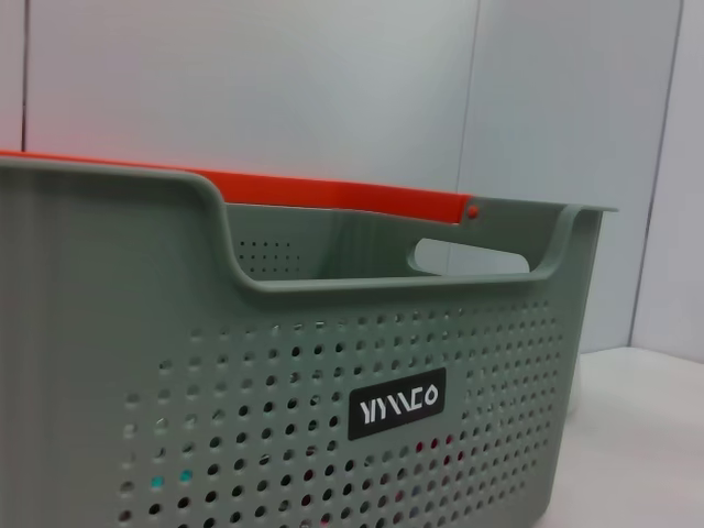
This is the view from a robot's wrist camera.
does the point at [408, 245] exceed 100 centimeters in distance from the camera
no
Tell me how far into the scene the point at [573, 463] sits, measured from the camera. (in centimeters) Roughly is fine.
51
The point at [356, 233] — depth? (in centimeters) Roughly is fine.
57
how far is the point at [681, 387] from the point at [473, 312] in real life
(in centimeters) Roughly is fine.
54
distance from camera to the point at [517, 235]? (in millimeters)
456
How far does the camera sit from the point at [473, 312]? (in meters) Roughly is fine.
0.31
